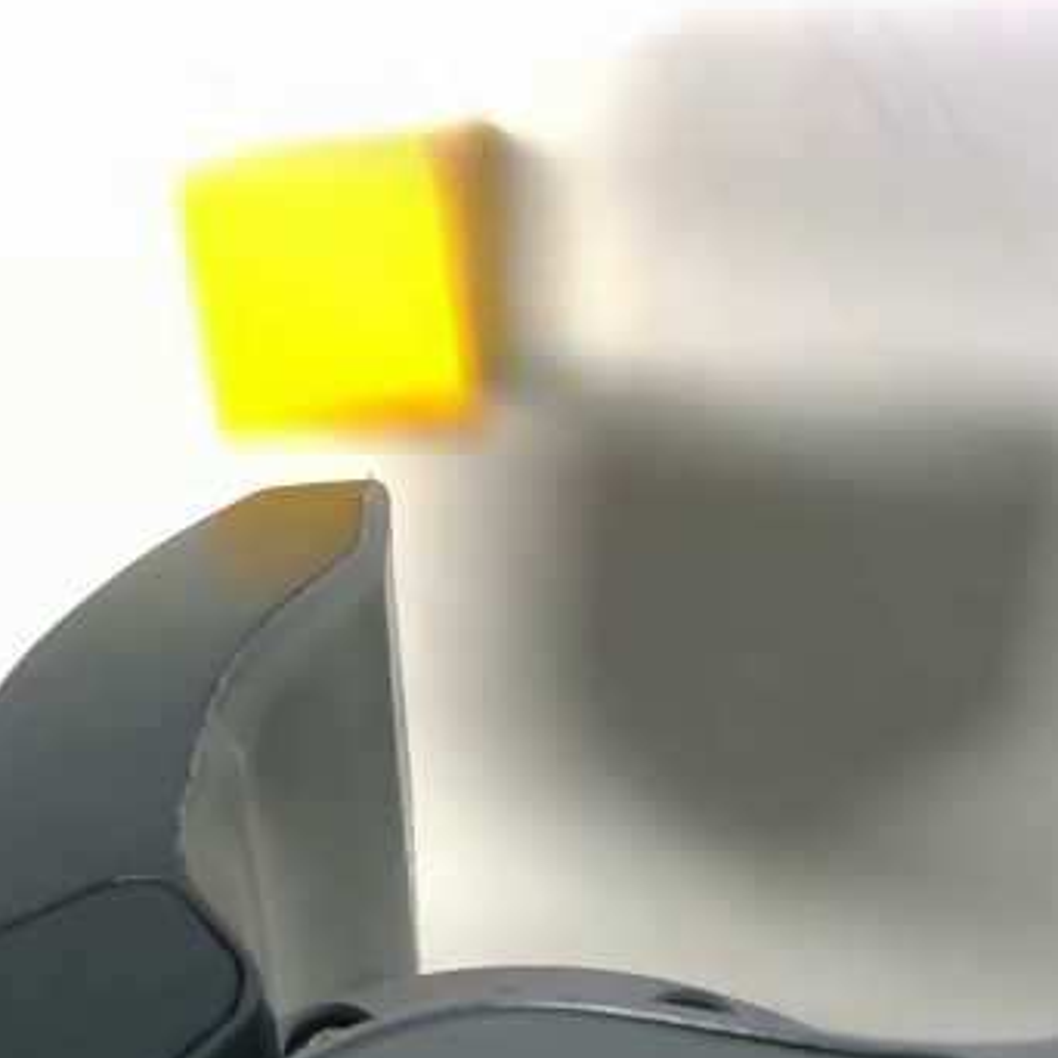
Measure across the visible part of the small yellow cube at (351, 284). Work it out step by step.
Physical span ≈ 4.2 cm
Endpoints: (334, 145), (370, 433)
Apparent span = sqrt((370 - 334)^2 + (433 - 145)^2) = 290 px
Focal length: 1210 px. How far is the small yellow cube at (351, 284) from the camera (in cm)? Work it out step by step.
Depth = focal length * physical span / apparent span = 1210 * 4.2 / 290 = 17.5 cm
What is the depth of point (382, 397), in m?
0.182
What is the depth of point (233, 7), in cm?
19.4
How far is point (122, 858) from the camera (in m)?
0.076
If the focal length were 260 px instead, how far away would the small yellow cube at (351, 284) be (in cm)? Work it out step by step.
Depth = focal length * physical span / apparent span = 260 * 4.2 / 290 = 3.8 cm
